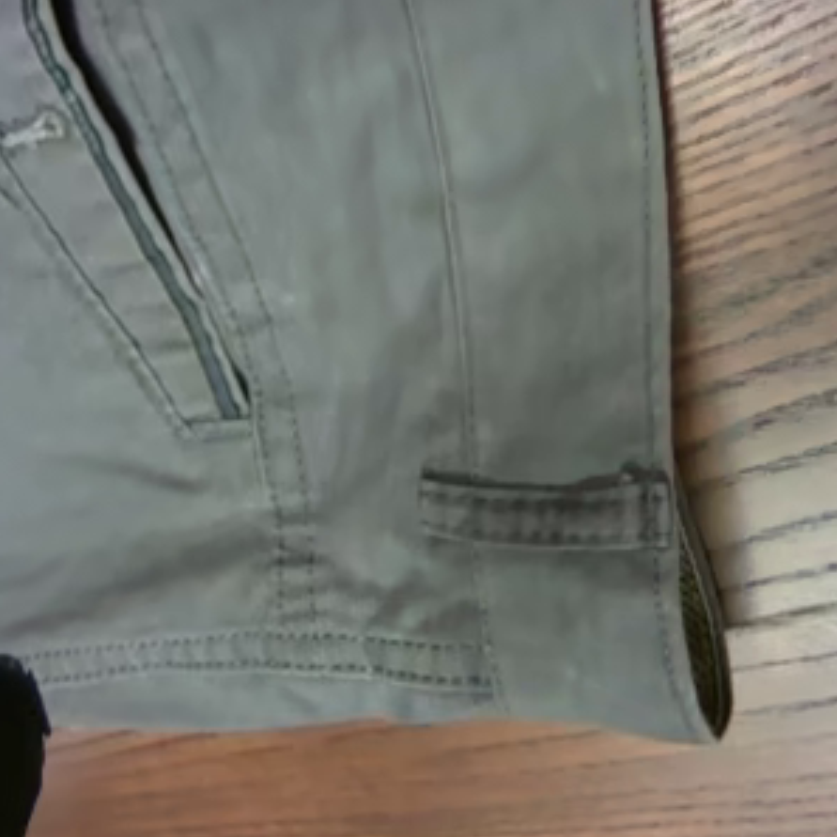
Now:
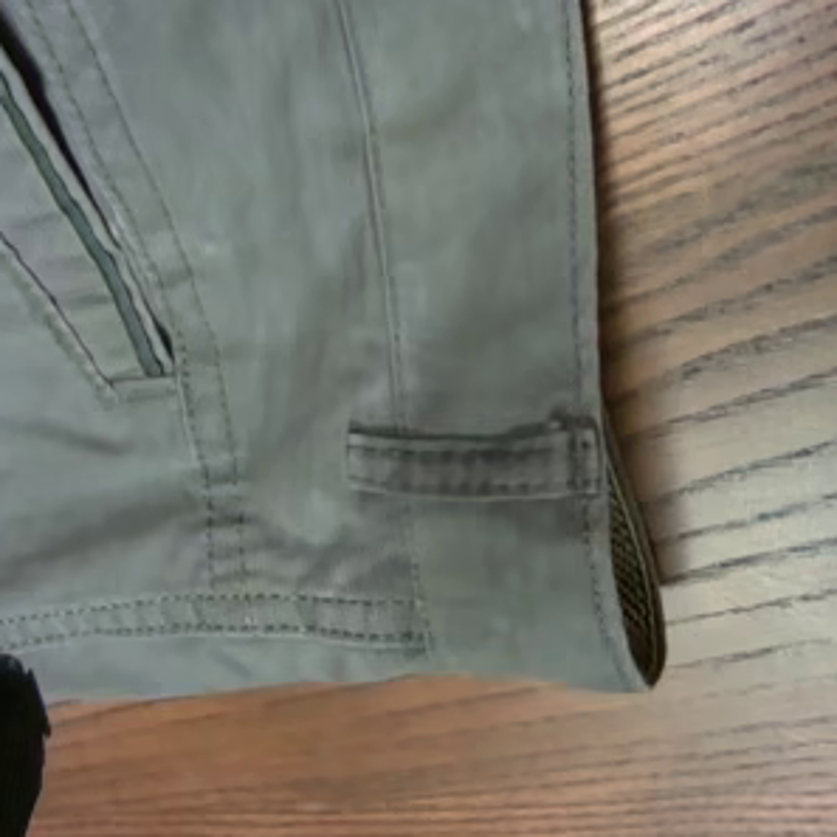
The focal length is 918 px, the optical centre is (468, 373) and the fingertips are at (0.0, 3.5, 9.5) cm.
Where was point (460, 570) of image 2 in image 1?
[529, 617]
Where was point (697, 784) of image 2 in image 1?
[762, 832]
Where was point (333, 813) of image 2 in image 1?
out of view
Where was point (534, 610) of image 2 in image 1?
[602, 659]
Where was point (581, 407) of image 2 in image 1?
[653, 461]
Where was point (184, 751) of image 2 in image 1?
[246, 781]
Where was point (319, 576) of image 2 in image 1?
[388, 618]
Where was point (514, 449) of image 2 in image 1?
[586, 500]
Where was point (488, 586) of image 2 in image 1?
[557, 635]
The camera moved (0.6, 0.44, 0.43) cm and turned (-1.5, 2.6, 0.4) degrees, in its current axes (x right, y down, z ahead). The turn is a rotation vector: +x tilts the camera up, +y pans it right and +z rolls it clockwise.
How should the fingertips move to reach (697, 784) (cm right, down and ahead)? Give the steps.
Match in image 1: (762, 832)
Lens distortion: small, but the shift is too small to rely on once the turn is undone
Estimated depth: about 19.3 cm
Right of the camera = (x - centre x) * depth / focal length = (697 - 468) * 19.3 / 918 = 4.8 cm
Down from the camera = (y - centre y) * depth / focal length = (784 - 373) * 19.3 / 918 = 8.6 cm
From the fingertips = (right, down, depth) - fingertips = (4.8, 8.6, 19.3) - (0.0, 3.5, 9.5) = (4.8, 5.1, 9.8) cm
Between the fingers? no
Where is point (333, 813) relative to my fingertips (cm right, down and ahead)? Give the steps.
Match in image 1: out of view, so can't triangulate
Estimated depth: about 24.0 cm
Right of the camera = (x - centre x) * depth / focal length = (333 - 468) * 24.0 / 918 = -3.5 cm
Down from the camera = (y - centre y) * depth / focal length = (813 - 373) * 24.0 / 918 = 11.5 cm
From the fingertips = (right, down, depth) - fingertips = (-3.5, 11.5, 24.0) - (0.0, 3.5, 9.5) = (-3.5, 8.0, 14.5) cm
Between the fingers? no
